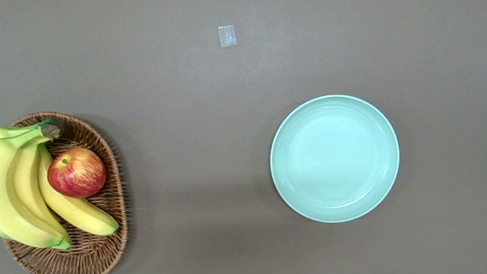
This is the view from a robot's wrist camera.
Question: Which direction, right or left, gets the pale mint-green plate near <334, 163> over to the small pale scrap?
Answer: left

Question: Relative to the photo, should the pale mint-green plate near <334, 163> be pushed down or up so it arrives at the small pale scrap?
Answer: up

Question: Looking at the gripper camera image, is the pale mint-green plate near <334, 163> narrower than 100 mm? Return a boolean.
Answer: false

